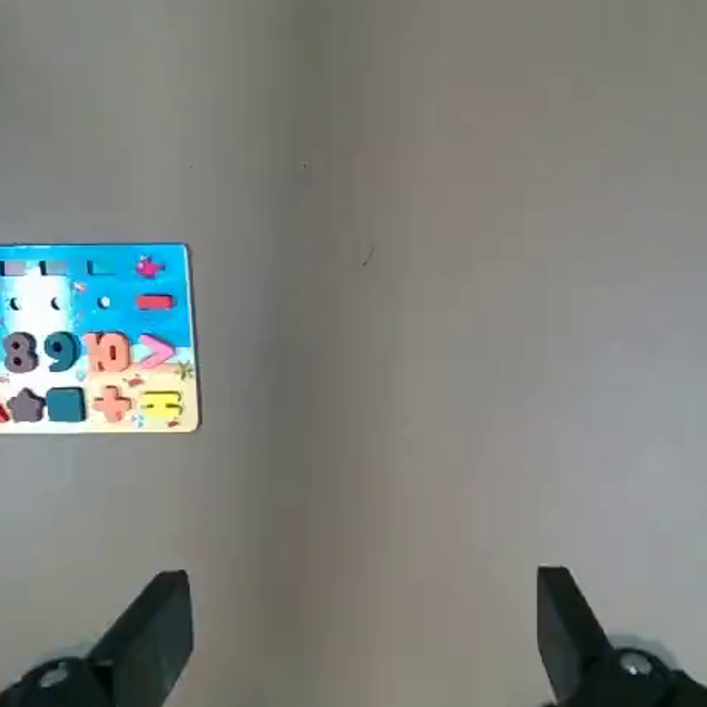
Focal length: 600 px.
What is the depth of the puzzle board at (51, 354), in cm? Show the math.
Actual size ≈ 18.0 cm
Opposite edges: (50, 246), (52, 433)
Size in the image = √((52 - 50)² + (433 - 246)²) = 187 px
Distance = focal length × actual size / size in the image = 600 × 18.0 / 187 = 57.8 cm
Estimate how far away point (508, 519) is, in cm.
59.1
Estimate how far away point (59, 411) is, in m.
0.575
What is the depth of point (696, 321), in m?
0.555
